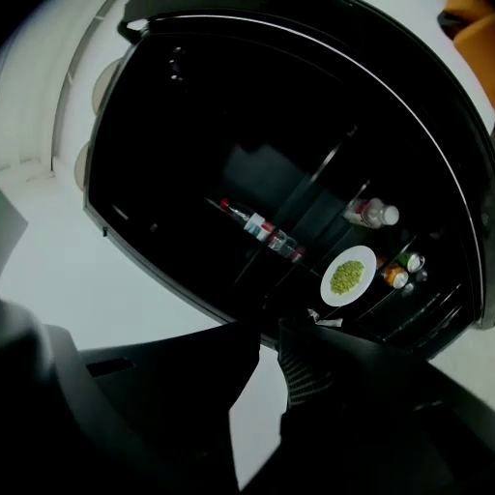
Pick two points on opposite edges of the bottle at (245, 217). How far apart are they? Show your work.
Actual span ≈ 18.0 cm
Opposite edges: (221, 200), (270, 235)
Span in the image = sqrt((270 - 221)^2 + (235 - 200)^2) = 60 px
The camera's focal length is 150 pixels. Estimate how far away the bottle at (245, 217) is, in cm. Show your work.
Distance = focal length * actual span / span in the image = 150 * 18.0 / 60 = 45.0 cm
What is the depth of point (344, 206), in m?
0.397
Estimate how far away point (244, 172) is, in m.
0.416
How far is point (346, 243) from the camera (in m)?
0.434
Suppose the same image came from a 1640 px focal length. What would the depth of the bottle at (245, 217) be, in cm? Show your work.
Distance = focal length * actual span / span in the image = 1640 * 18.0 / 60 = 492.0 cm
